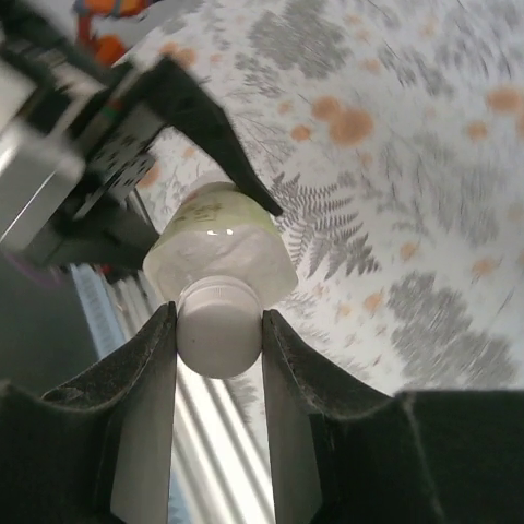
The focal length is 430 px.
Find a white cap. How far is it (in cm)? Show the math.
Position in the image: (218, 324)
Edges: (219, 276), (219, 378)
Span in pixels = 378 - 276 = 102 px
Physical span ≈ 3.5 cm
Distance = focal length · physical span / span in pixels = 430 · 3.5 / 102 = 14.8 cm
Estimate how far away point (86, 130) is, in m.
0.179
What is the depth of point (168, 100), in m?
0.175
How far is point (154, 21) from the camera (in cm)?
72.3
